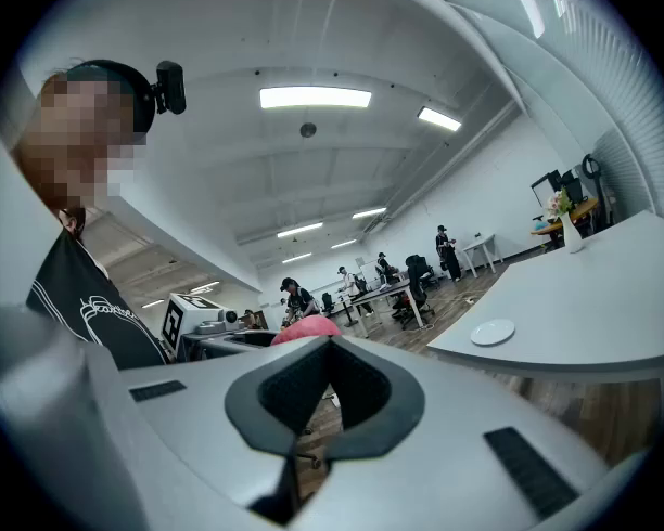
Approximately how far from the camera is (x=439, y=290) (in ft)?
12.430

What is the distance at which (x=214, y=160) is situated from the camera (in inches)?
90.07

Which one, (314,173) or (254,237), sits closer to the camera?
(314,173)

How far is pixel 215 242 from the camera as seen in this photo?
2825 millimetres

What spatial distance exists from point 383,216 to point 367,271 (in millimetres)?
2179

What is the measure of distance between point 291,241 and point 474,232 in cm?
590.1

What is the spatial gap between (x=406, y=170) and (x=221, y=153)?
16.245 ft

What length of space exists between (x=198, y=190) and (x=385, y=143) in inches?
163.78

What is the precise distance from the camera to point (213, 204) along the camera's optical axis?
10.161 ft

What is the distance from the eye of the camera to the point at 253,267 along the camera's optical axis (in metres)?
5.995

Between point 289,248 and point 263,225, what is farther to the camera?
point 289,248

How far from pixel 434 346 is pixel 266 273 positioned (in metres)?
6.404

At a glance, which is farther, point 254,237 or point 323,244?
point 323,244

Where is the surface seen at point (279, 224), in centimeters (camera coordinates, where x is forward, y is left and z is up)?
(511.6, 172.0, 131.9)

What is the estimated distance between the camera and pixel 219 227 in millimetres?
3297

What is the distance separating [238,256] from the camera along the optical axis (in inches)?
170.00

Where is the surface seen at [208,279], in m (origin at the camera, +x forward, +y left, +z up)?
(5.678, 4.908, -0.579)

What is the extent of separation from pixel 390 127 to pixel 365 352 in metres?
4.264

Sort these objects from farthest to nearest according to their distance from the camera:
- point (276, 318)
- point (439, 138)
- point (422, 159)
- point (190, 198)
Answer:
point (276, 318) → point (422, 159) → point (439, 138) → point (190, 198)

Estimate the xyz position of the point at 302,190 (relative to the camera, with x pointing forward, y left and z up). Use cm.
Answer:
(406.9, 80.0, 199.9)

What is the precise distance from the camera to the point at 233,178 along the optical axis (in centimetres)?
287.2

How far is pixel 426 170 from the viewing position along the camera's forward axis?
12.805ft

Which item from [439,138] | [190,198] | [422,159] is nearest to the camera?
[190,198]
